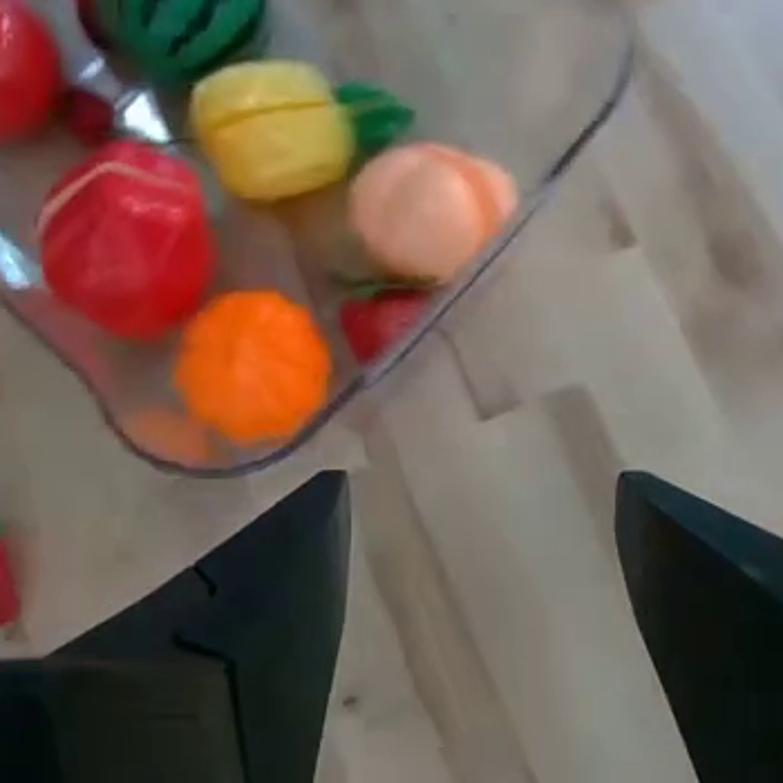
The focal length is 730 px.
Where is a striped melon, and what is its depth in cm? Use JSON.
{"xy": [180, 21], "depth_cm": 25.5}
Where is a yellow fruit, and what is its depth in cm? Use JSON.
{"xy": [269, 121], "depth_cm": 24.8}
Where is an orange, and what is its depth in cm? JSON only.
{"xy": [253, 365], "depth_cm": 23.5}
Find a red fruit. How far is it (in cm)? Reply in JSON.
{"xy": [126, 236], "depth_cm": 22.9}
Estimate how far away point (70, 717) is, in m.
0.035
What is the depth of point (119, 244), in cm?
22.9
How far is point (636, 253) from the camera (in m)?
0.291
